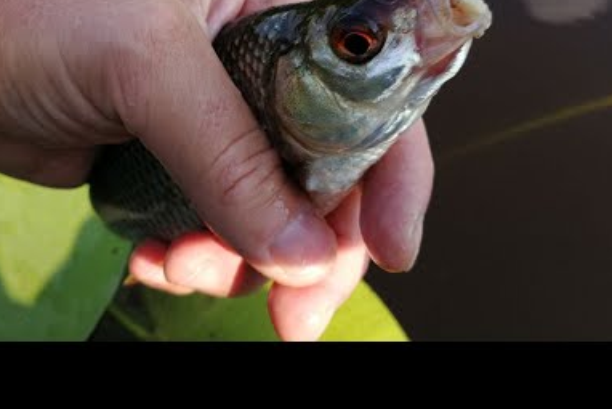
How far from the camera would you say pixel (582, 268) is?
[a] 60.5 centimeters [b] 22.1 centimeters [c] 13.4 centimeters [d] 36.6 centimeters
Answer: d
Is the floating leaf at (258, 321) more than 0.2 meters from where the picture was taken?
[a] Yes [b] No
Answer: a
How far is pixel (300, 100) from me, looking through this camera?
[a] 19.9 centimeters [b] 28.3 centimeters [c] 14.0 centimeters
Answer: b
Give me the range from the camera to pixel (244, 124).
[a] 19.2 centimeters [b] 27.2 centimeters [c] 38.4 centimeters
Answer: b
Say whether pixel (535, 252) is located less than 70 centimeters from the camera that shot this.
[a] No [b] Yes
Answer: b
